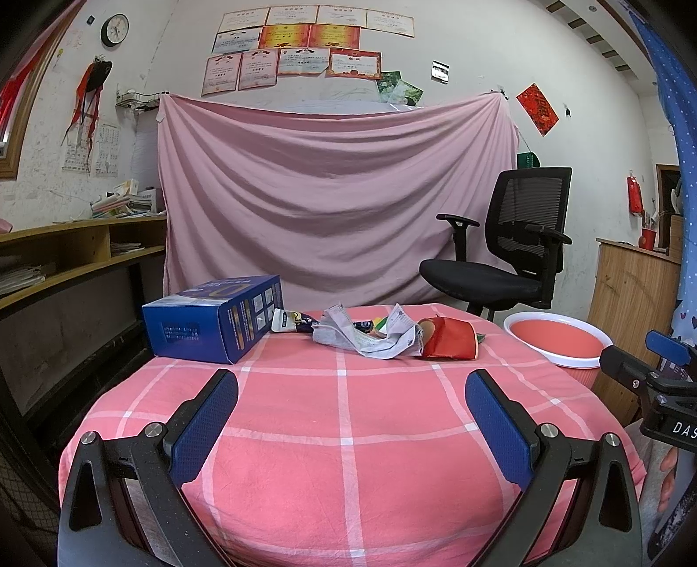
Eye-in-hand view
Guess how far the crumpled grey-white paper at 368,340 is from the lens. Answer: 34.3 centimeters
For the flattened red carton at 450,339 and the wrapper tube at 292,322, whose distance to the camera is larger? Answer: the wrapper tube
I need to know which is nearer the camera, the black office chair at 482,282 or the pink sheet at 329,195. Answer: the black office chair
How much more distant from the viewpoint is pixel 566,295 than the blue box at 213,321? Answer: 129.3 centimeters
